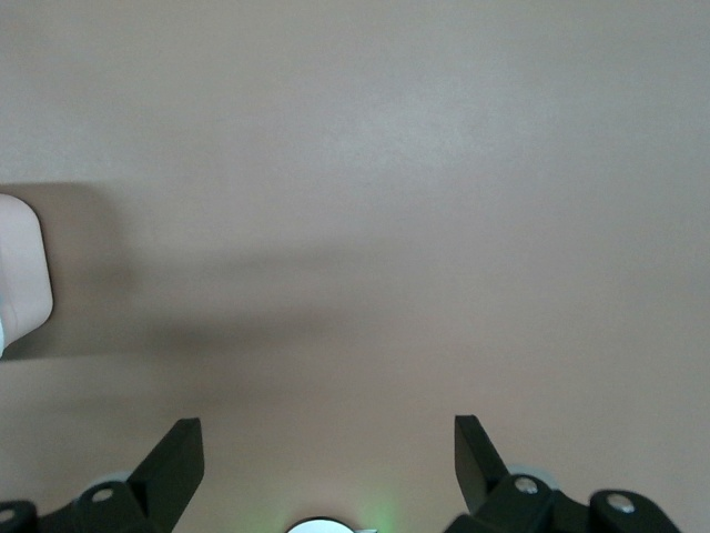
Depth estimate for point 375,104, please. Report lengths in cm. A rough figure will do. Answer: Approximately 58 centimeters
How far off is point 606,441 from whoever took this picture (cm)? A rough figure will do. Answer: Approximately 69 centimeters
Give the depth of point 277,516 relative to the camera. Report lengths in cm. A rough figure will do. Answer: Approximately 71 centimeters
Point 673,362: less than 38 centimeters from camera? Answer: No
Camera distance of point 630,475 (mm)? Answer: Approximately 703 millimeters
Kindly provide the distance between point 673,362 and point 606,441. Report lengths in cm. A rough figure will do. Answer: Approximately 16 centimeters
